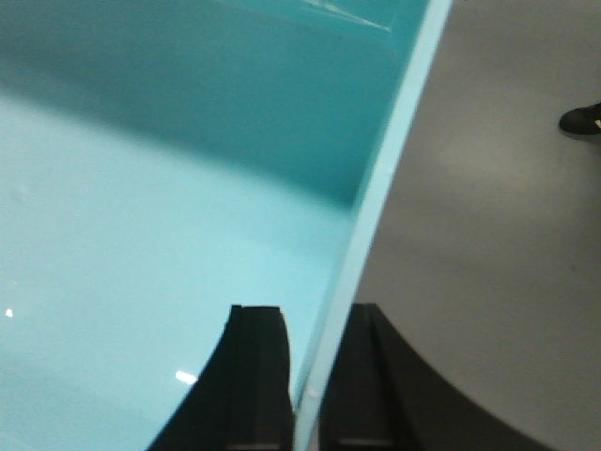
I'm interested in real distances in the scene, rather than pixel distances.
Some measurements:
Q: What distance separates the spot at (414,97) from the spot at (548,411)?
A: 1.28 meters
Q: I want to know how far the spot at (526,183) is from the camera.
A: 1.29 meters
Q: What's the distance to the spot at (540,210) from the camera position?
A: 1.27 meters
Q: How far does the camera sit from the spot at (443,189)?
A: 1.24 meters
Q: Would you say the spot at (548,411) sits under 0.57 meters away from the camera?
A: no
